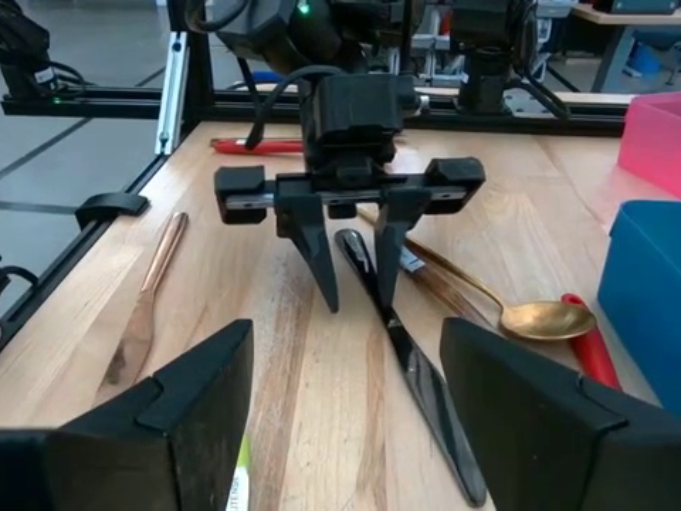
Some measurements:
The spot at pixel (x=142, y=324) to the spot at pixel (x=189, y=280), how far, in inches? 2.0 in
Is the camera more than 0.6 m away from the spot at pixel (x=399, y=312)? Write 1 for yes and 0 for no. 0
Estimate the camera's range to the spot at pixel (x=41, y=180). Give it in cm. 218.4 cm
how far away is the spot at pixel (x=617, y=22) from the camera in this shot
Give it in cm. 182.4 cm
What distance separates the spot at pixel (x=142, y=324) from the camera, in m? 0.286 m
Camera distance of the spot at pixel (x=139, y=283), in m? 0.320 m
